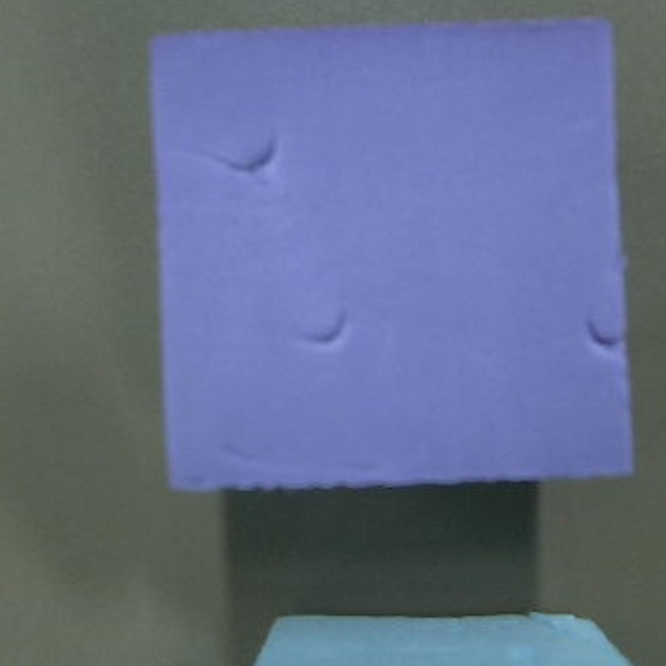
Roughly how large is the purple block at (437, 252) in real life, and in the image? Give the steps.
Actual size ≈ 6.0 cm
Endpoints: (162, 264), (619, 245)
Size in pixels = √((619 - 162)² + (264 - 245)²) = 457 px
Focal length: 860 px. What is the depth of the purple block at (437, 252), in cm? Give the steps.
Distance from the camera = focal length × actual size / size in pixels = 860 × 6.0 / 457 = 11.3 cm
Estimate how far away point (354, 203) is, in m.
0.112
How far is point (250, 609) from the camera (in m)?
0.174
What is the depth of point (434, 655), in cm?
14.7
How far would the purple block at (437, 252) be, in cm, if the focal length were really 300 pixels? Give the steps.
Distance from the camera = focal length × actual size / size in pixels = 300 × 6.0 / 457 = 3.9 cm
